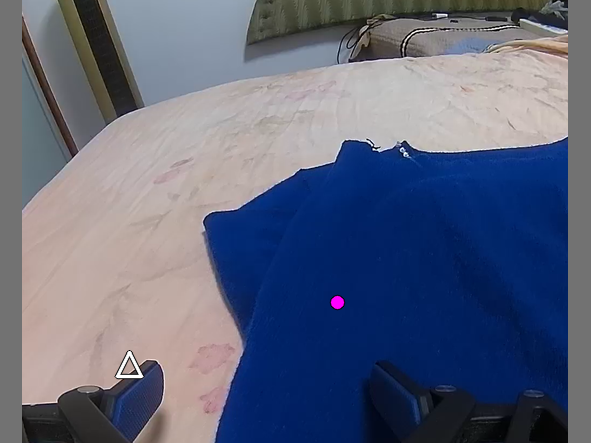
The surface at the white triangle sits 198 millimeters from the camera.
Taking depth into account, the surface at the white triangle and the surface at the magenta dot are 117 millimeters apart.
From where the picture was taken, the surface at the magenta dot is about 185 millimeters away.
